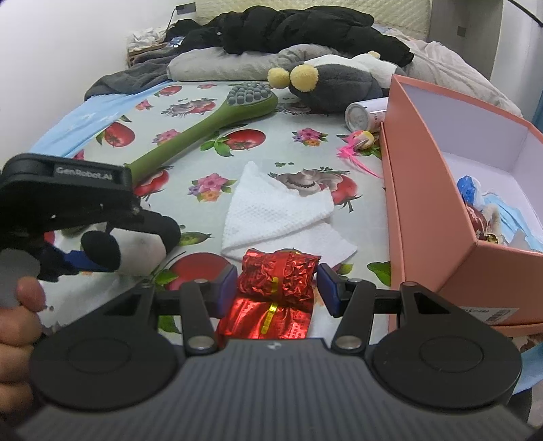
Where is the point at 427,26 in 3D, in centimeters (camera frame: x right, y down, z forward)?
(119.7, -144.5, 131.2)

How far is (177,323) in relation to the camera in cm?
18.4

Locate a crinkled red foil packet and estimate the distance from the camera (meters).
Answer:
(278, 277), 0.138 meters

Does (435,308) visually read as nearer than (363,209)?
Yes

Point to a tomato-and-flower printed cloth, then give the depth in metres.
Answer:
(257, 135), 0.401 metres

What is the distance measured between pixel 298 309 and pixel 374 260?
12.5 cm

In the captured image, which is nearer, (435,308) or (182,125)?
(435,308)

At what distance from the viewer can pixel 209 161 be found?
35.5 cm

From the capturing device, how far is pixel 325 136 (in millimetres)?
405

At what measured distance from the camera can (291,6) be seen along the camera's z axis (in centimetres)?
140.6

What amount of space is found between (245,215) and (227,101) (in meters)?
0.264

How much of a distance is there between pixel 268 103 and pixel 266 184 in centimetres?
21.8

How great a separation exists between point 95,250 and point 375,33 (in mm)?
731

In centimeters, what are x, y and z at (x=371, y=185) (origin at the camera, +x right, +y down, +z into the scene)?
(12.4, -3.2, 31.3)

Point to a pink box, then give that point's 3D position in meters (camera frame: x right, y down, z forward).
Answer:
(431, 190), at (0.110, -0.014, 0.154)

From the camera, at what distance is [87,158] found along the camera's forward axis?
1.049 ft

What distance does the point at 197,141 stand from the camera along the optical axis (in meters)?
0.399

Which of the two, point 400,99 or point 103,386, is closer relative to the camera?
point 103,386

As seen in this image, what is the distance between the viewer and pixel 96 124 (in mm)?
478

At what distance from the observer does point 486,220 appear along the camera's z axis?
0.221 m
